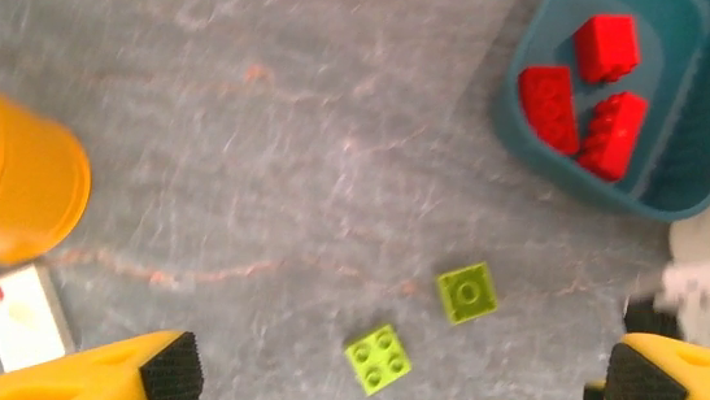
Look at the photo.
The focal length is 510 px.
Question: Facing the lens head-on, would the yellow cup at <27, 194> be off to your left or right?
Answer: right

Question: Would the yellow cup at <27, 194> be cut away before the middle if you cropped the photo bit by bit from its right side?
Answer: no

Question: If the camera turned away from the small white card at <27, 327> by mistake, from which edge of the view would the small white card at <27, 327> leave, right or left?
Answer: left

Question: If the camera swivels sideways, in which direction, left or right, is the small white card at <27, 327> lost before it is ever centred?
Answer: right

